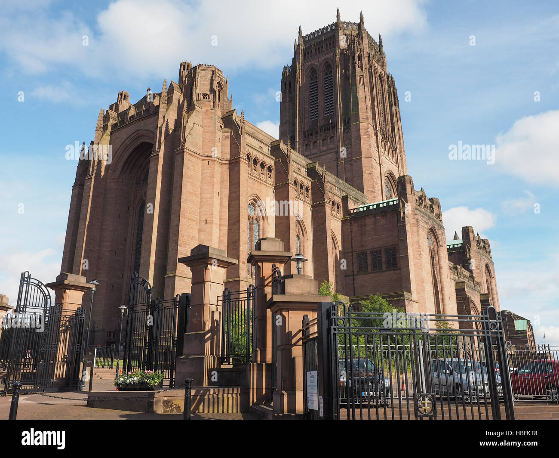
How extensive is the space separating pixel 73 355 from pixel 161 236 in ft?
46.4

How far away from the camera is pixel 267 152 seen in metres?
39.8

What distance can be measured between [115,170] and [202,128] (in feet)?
28.4

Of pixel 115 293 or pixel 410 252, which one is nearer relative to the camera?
pixel 115 293

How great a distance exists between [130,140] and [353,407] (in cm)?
3188

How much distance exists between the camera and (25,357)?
14.0 meters

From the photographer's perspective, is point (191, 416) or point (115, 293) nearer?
point (191, 416)

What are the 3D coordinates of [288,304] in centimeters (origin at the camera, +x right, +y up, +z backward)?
(17, -141, -860)

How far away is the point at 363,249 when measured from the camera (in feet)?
147

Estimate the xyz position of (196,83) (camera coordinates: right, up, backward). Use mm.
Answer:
(-5828, 10195, -32312)

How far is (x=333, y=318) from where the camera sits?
7.02 meters

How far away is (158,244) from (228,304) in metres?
18.6

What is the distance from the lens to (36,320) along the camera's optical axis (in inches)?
585

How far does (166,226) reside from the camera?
2955 cm

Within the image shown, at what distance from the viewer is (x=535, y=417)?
9.80m

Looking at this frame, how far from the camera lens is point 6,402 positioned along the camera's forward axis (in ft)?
40.1

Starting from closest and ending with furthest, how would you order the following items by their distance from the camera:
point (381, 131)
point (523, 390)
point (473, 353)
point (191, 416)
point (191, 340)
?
point (473, 353) → point (191, 416) → point (191, 340) → point (523, 390) → point (381, 131)

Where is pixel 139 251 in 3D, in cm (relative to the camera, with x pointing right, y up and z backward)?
(-1055, -170, -3478)

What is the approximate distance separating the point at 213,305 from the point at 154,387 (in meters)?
2.35

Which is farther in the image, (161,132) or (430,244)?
(430,244)

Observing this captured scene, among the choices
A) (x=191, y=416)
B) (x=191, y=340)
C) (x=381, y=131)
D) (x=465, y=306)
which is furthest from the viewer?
(x=381, y=131)

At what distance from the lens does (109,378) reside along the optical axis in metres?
22.2
